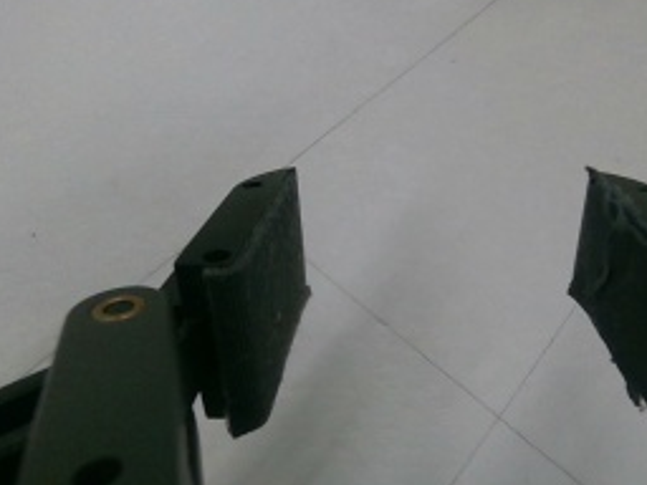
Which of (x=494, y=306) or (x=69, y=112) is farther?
(x=69, y=112)

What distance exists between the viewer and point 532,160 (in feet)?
0.570

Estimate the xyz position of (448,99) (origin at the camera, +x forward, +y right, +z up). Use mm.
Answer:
(186, 43, 49)

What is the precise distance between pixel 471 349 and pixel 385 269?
33 millimetres

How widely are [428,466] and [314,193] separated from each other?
8.3cm

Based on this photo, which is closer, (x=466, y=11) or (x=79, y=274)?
(x=79, y=274)

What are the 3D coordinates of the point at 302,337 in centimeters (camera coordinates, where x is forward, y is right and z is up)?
(14.3, -0.5, -2.5)

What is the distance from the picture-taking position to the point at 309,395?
0.445 feet

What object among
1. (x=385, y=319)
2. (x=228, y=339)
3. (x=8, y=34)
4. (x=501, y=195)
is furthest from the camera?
(x=8, y=34)

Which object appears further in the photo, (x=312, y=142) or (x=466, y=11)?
(x=466, y=11)

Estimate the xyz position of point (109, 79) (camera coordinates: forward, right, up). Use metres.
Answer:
(0.185, -0.066, 0.051)

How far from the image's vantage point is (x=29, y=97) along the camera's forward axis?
0.181 meters

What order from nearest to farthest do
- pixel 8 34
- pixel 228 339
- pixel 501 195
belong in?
pixel 228 339 → pixel 501 195 → pixel 8 34

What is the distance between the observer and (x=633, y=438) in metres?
0.130

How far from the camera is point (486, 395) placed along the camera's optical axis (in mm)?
136

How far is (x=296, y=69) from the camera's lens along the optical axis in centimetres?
19.1

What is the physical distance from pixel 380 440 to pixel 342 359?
0.022 m

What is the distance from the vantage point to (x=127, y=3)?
0.203 m

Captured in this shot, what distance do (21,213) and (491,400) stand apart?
13.4cm

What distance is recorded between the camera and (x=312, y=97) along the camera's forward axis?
7.26 inches

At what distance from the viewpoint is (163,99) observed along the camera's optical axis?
0.182 metres

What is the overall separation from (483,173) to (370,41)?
6.6 cm

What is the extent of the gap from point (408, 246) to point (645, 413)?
79mm
